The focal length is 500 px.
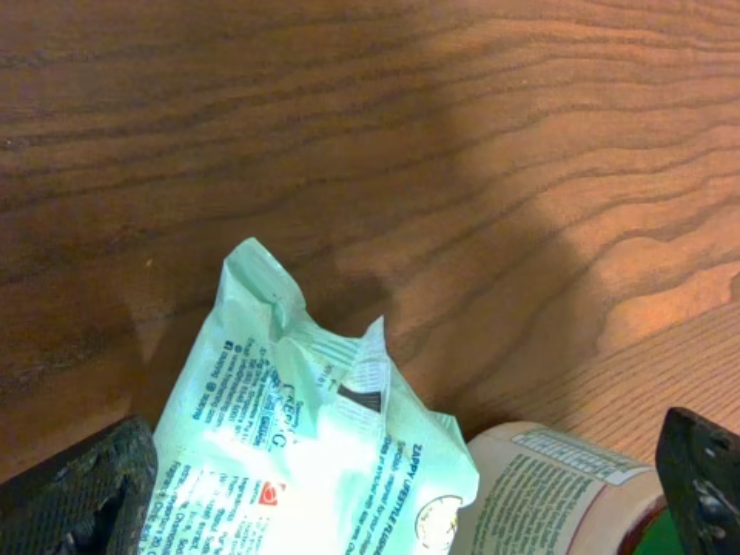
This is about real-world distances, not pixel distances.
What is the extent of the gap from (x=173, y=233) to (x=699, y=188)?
0.738ft

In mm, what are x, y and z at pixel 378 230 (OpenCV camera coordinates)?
(3, -13, 141)

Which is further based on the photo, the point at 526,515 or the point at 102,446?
the point at 526,515

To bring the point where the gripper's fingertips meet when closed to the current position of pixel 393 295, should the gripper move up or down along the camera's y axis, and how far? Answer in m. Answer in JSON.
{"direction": "up", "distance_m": 0.029}

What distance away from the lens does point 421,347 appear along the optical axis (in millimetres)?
149

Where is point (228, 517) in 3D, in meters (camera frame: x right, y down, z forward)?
(-0.028, 0.047, 0.100)

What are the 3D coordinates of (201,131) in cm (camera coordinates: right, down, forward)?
(-3.9, -3.4, 11.8)

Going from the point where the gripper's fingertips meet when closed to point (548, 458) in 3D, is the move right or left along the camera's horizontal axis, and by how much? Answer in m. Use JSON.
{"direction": "right", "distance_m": 0.043}

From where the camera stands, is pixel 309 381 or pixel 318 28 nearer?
pixel 309 381

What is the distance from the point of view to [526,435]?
5.82 inches

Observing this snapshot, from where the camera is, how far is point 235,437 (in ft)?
0.33

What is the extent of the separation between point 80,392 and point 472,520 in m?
0.10

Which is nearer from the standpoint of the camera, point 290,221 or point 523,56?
point 290,221

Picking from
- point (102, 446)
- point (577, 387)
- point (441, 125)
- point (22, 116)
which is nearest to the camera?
point (102, 446)

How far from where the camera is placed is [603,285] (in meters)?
0.19

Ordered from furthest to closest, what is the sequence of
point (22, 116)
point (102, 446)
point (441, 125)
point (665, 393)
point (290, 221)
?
point (665, 393), point (441, 125), point (290, 221), point (22, 116), point (102, 446)

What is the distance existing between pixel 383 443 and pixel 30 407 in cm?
7.2

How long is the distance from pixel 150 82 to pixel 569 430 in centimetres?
17.4

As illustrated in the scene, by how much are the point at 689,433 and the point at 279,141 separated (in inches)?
4.21

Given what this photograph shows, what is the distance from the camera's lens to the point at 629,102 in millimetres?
194

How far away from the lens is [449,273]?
0.503 ft

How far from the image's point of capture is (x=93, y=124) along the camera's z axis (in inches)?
4.22

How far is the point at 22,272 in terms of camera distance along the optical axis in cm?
10.2

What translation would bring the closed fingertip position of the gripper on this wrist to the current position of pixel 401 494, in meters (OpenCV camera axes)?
(0.002, 0.012, 0.012)

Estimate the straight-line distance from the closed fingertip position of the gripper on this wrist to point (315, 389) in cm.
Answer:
2.1

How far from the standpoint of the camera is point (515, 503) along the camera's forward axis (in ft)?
0.41
